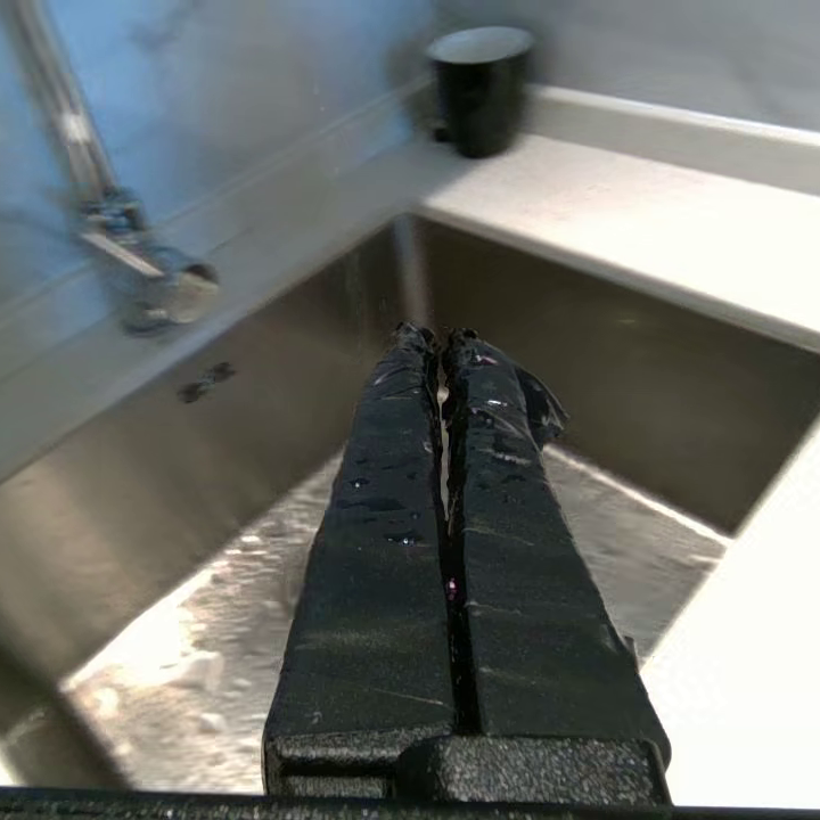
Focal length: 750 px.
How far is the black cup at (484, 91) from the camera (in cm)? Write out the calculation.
Actual size ≈ 8.2 cm
Edge pixels: (437, 101), (527, 84)
Apparent size = √((527 - 437)² + (101 - 84)²) = 92 px
Distance = focal length · actual size / apparent size = 750 · 8.2 / 92 = 66.8 cm
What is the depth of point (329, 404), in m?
0.71
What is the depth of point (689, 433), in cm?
59.4
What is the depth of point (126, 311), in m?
0.58
